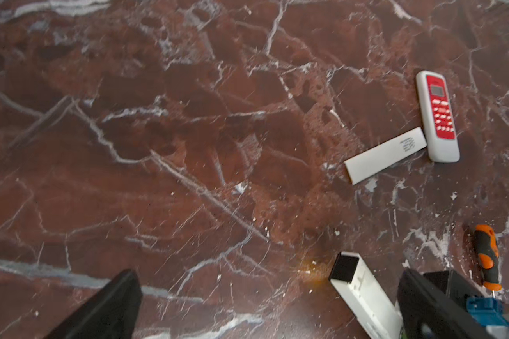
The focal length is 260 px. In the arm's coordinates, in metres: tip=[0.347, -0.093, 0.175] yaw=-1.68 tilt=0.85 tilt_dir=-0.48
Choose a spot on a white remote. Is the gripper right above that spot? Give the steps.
White remote: pixel (431, 82)
Where the gripper would land: (197, 251)
Gap right in the picture ≈ 0.335 m
Gap up in the picture ≈ 0.217 m
Picture right, in the arm's axes = (cos(yaw), sin(yaw)) = (cos(-1.68), sin(-1.68)) = (-0.109, -0.994)
Picture up, in the arm's axes = (-sin(yaw), cos(yaw)) = (0.994, -0.109)
Move = gap right × picture right + gap up × picture up = 0.335 × (-0.109, -0.994) + 0.217 × (0.994, -0.109) = (0.179, -0.357) m
New position = tip + move = (0.347, -0.093) + (0.179, -0.357) = (0.526, -0.450) m
Length of the move = √(0.179² + (-0.357)²) = 0.399 m
Lined up (within 0.02 m)? 0.399 ≥ 0.02, so no
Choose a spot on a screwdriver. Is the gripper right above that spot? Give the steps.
Screwdriver: pixel (486, 241)
Where the gripper would land: (197, 251)
Gap right in the picture ≈ 0.392 m
Gap up in the picture ≈ -0.002 m
Picture right, in the arm's axes = (cos(yaw), sin(yaw)) = (cos(-1.68), sin(-1.68)) = (-0.109, -0.994)
Picture up, in the arm's axes = (-sin(yaw), cos(yaw)) = (0.994, -0.109)
Move = gap right × picture right + gap up × picture up = 0.392 × (-0.109, -0.994) + (-0.002) × (0.994, -0.109) = (-0.045, -0.389) m
New position = tip + move = (0.347, -0.093) + (-0.045, -0.389) = (0.302, -0.482) m
Length of the move = √((-0.045)² + (-0.389)²) = 0.392 m
Lined up (within 0.02 m)? 0.392 ≥ 0.02, so no
